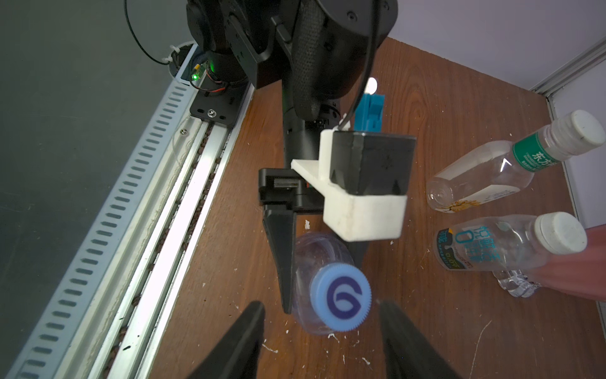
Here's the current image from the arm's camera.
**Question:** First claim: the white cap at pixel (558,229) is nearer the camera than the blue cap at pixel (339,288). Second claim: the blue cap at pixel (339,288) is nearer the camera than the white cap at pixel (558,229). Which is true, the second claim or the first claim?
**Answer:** the second claim

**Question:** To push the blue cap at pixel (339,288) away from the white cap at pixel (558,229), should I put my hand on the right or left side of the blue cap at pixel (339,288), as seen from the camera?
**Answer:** right

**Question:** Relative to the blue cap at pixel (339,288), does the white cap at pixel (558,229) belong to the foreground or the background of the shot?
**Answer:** the background

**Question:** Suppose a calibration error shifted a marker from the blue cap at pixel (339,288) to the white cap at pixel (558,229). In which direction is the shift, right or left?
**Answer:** right

